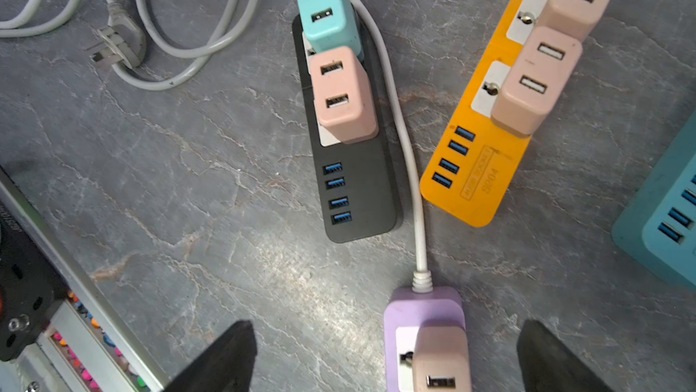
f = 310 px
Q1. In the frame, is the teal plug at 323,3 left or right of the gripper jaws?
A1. left

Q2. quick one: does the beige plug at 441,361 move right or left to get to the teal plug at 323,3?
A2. left

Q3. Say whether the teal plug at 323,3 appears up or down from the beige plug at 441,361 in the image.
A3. up

